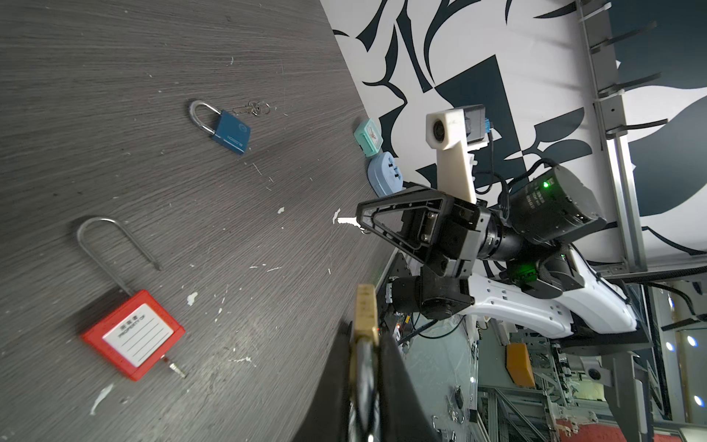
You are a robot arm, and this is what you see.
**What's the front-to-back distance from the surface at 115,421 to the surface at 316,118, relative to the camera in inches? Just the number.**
10.6

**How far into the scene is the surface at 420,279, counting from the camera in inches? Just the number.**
17.7

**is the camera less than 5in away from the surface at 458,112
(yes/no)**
No

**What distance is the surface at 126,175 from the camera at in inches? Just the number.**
8.1

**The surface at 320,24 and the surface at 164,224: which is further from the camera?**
surface at 320,24

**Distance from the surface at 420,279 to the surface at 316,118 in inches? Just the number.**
13.0

